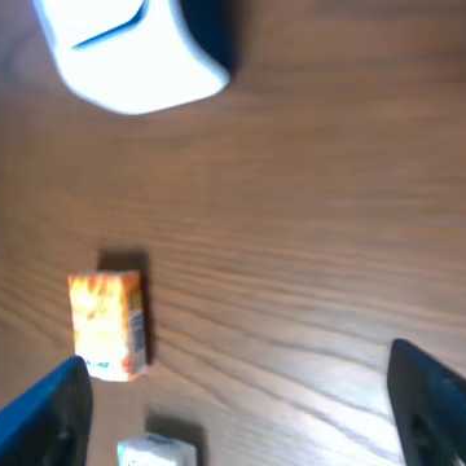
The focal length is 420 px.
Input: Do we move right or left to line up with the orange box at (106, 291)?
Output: Left.
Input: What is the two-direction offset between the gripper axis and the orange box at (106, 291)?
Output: 0.08 metres to the left and 0.08 metres down.
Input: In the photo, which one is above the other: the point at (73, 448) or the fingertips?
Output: The fingertips.
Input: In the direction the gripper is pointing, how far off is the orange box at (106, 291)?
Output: 0.17 metres.
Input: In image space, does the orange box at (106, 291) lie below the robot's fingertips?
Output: No.
